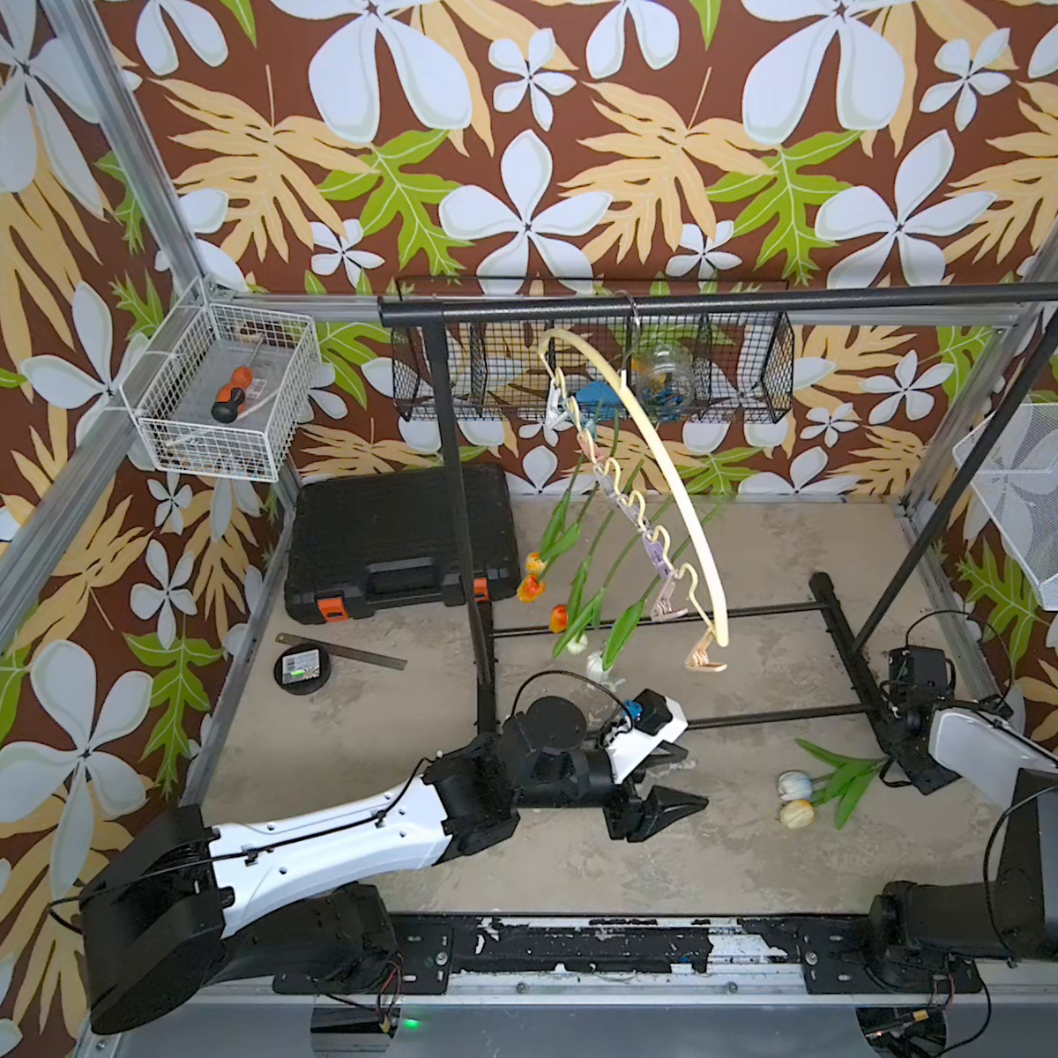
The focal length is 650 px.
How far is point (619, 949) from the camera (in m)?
0.77
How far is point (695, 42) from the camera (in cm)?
71.5
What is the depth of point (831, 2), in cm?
69.5
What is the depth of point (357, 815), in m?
0.51
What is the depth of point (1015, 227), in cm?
88.2
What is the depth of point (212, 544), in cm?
99.4
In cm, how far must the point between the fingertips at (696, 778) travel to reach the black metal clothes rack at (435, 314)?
51.7
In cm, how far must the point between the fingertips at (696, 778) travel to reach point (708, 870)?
22.4
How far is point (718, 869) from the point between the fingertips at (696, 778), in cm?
22.5
